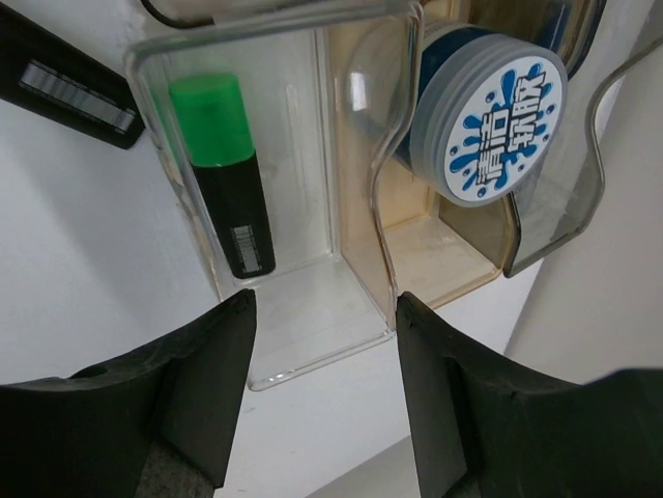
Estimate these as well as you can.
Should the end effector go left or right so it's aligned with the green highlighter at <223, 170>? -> left
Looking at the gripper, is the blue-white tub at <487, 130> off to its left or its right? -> right
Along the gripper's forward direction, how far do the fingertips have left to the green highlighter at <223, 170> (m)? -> 0.050
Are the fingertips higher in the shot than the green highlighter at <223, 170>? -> no
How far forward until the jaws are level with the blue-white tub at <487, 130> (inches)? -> 1.9
